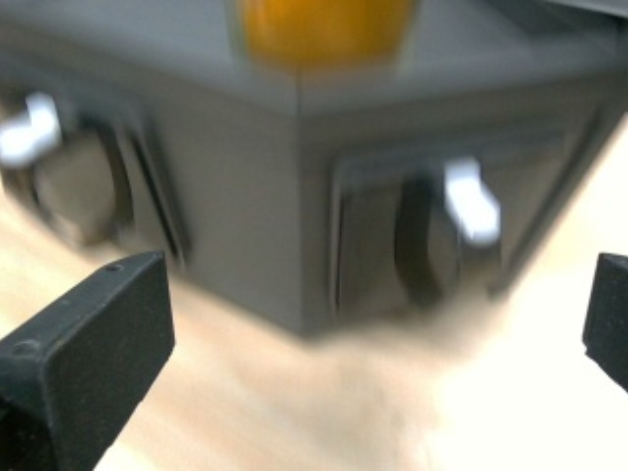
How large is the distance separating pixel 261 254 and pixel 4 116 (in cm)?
12.8

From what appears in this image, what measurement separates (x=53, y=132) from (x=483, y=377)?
8.38 inches

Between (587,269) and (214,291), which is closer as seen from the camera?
(214,291)

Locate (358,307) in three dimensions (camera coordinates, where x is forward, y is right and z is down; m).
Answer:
(0.188, 0.020, 0.032)

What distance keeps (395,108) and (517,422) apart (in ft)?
0.513

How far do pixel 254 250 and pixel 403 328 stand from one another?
9.5 centimetres

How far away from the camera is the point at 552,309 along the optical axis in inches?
8.98

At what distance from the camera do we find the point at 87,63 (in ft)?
0.462

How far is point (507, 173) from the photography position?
145 millimetres

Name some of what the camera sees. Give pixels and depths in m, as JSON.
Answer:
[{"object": "white-handled latch", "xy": [470, 201], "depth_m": 0.129}]

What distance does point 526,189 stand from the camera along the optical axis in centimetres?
16.0

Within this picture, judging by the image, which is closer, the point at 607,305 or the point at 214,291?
the point at 607,305

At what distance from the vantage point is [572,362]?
0.679ft

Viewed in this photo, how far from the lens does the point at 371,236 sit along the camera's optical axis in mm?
149

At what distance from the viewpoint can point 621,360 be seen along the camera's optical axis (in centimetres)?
7.9

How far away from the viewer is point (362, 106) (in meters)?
0.110

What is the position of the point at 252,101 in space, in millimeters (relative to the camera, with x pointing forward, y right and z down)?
(112, -16, -35)

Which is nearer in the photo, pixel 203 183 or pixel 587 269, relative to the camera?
pixel 203 183
